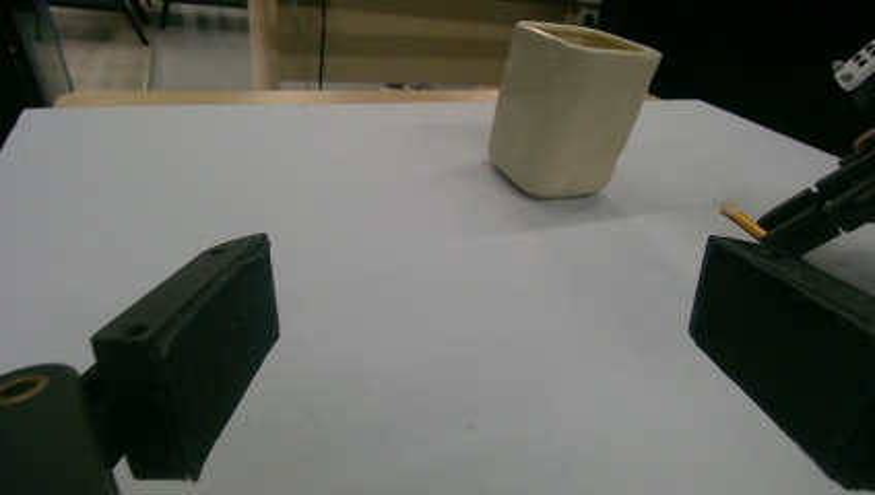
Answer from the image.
| width (the cream cup) | 97 millimetres. |
| the cream cup located at [572, 108]–the bare white table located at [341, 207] distance | 162 millimetres. |
| the bare white table depth estimate | 288 millimetres. |
| range to the brush | 356 millimetres. |
| the cream cup observed depth | 287 millimetres. |
